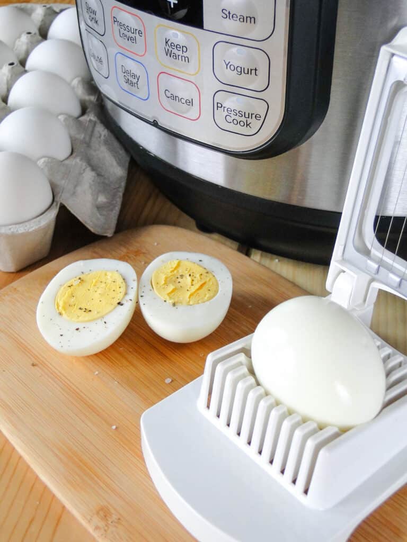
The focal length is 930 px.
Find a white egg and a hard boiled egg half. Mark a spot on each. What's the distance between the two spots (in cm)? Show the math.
White egg: pixel (319, 362), depth ≈ 34.8 cm
Hard boiled egg half: pixel (87, 306), depth ≈ 44.0 cm
Difference across the image ≈ 10.0 cm
Depth difference = 44.0 - 34.8 = 9.2 cm
Distance = √(difference across the image² + depth difference²) = √(10.0² + 9.2²) = 13.6 cm
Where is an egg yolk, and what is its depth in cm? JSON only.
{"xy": [90, 295], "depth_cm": 44.6}
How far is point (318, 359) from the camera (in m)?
0.349
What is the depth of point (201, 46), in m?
0.383
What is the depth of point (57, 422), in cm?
41.1
